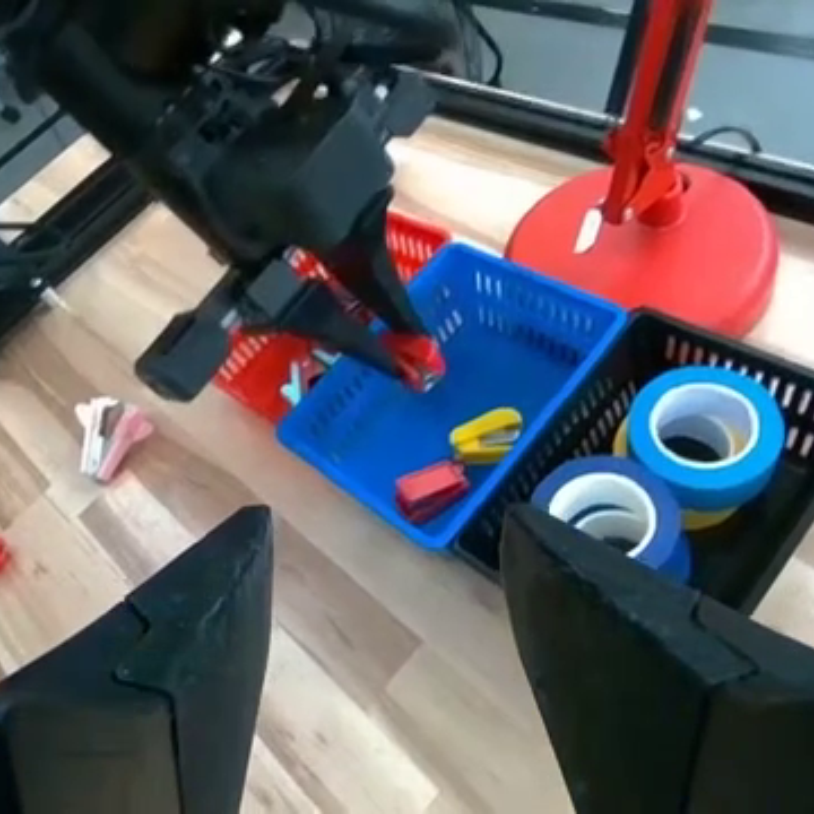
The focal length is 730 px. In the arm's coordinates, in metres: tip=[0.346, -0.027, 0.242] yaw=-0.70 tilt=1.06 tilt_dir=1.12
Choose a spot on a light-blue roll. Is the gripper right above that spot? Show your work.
Light-blue roll: pixel (697, 442)
Spot straight below the gripper: (601, 797)
Error right in the image ≈ 0.074 m
Error up in the image ≈ 0.138 m
Image right, in the arm's axes = (cos(yaw), sin(yaw)) = (cos(-0.70), sin(-0.70)) = (0.765, -0.644)
Image up, in the arm's axes = (-sin(yaw), cos(yaw)) = (0.644, 0.765)
Move = error right * image right + error up * image up = 0.074 * (0.765, -0.644) + 0.138 * (0.644, 0.765) = (0.145, 0.058) m
Target = tip + move = (0.346, -0.027) + (0.145, 0.058) = (0.491, 0.031) m
Length of the move = sqrt(0.145^2 + 0.058^2) = 0.156 m
Lined up (within 0.02 m)? 0.156 >= 0.02, so no
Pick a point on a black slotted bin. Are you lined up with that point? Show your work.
Black slotted bin: pixel (799, 419)
Spot straight below the gripper: (601, 797)
Error right in the image ≈ 0.118 m
Error up in the image ≈ 0.140 m
Image right, in the arm's axes = (cos(yaw), sin(yaw)) = (cos(-0.70), sin(-0.70)) = (0.765, -0.644)
Image up, in the arm's axes = (-sin(yaw), cos(yaw)) = (0.644, 0.765)
Move = error right * image right + error up * image up = 0.118 * (0.765, -0.644) + 0.140 * (0.644, 0.765) = (0.180, 0.031) m
Target = tip + move = (0.346, -0.027) + (0.180, 0.031) = (0.526, 0.004) m
Length of the move = sqrt(0.180^2 + 0.031^2) = 0.183 m
Lined up (within 0.02 m)? 0.183 >= 0.02, so no
